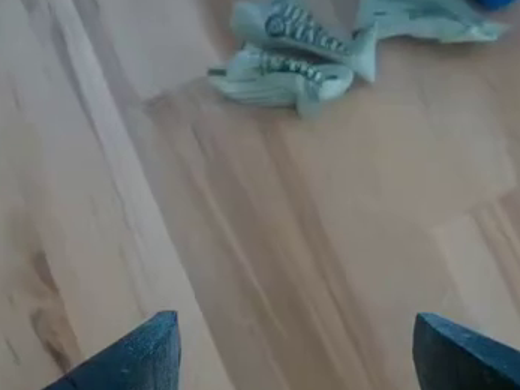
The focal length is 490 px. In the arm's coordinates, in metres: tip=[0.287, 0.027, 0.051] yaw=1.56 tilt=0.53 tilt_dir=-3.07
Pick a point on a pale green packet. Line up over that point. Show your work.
Pale green packet: pixel (418, 11)
Going straight down, the gripper lands at: (296, 331)
Gap right in the picture ≈ 0.048 m
Gap up in the picture ≈ 0.120 m
Picture right, in the arm's axes = (cos(yaw), sin(yaw)) = (cos(1.56), sin(1.56)) = (0.011, 1.000)
Picture up, in the arm's axes = (-sin(yaw), cos(yaw)) = (-1.000, 0.011)
Move = gap right × picture right + gap up × picture up = 0.048 × (0.011, 1.000) + 0.120 × (-1.000, 0.011) = (-0.119, 0.049) m
New position = tip + move = (0.287, 0.027) + (-0.119, 0.049) = (0.168, 0.076) m
Length of the move = √((-0.119)² + 0.049²) = 0.129 m
Lined up already (within 0.02 m)? 0.129 ≥ 0.02, so no
